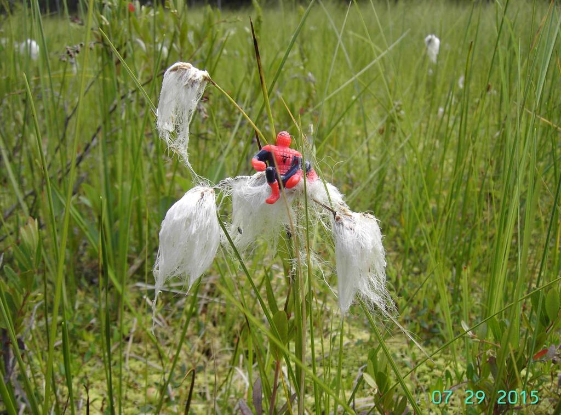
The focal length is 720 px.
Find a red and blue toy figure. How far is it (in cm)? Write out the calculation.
Position in the image: (283, 165)
Endpoints: (276, 135), (288, 188)
Span in the image = √((288 − 276)² + (188 − 135)²) = 54 px
Actual span ≈ 2.0 cm
Depth = focal length × actual span ÷ span in the image = 720 × 2.0 ÷ 54 = 26.7 cm
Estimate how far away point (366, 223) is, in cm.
24.9
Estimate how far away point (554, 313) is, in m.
0.306
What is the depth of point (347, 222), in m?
0.248
